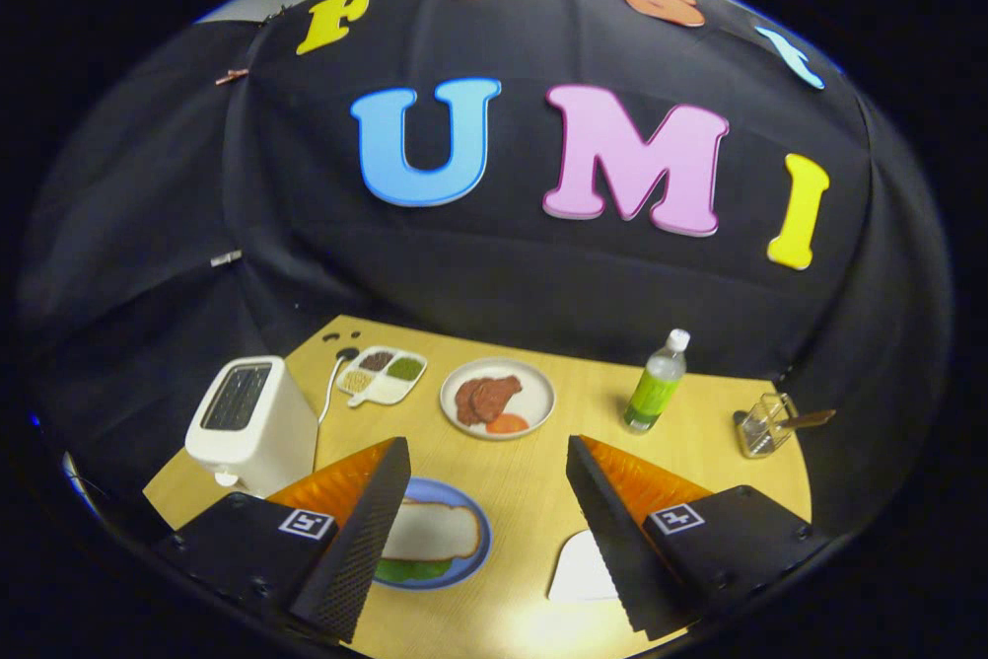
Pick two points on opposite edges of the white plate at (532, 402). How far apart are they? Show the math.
True size ≈ 20.7 cm
Edge pixels: (440, 399), (554, 399)
Size in pixels = 554 - 440 = 114 px
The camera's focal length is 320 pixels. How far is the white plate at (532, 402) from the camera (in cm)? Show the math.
Distance = focal length × true size / size in pixels = 320 × 20.7 / 114 = 58.1 cm
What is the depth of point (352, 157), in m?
0.614
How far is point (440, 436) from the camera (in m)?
0.492
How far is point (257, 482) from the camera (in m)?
0.260
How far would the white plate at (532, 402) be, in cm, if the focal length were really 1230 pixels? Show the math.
Distance = focal length × true size / size in pixels = 1230 × 20.7 / 114 = 223.3 cm
